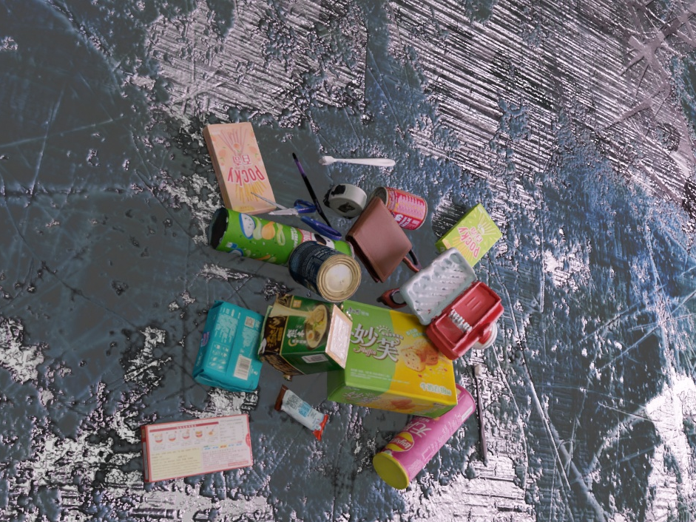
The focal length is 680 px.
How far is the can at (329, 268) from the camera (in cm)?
104.2
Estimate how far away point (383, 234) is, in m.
1.188
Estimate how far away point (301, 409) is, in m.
1.057
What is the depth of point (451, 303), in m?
1.167
